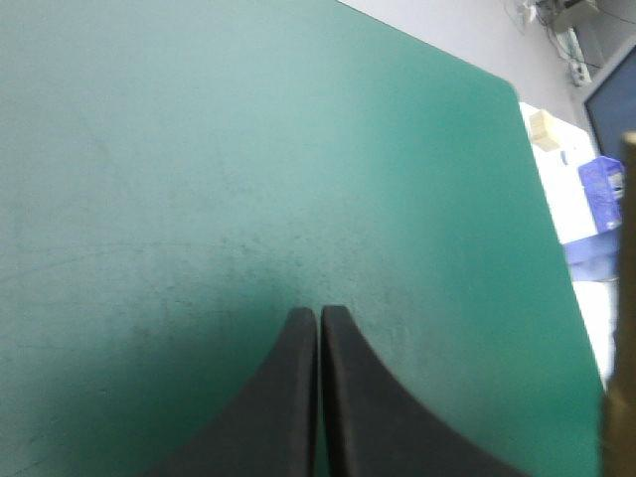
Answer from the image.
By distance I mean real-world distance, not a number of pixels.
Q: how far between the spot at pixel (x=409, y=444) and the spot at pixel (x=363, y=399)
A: That's roughly 1.3 cm.
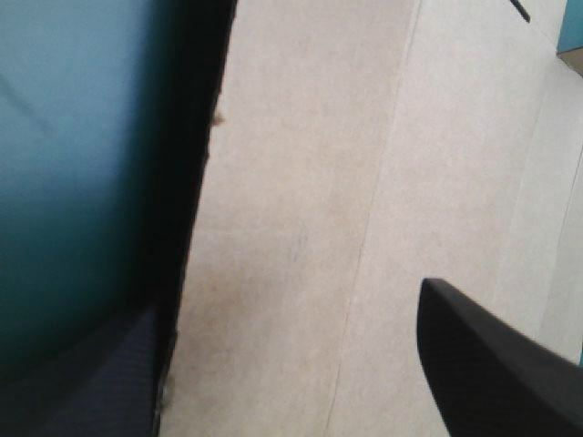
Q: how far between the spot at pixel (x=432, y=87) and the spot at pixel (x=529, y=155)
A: That's roughly 14.1 cm.
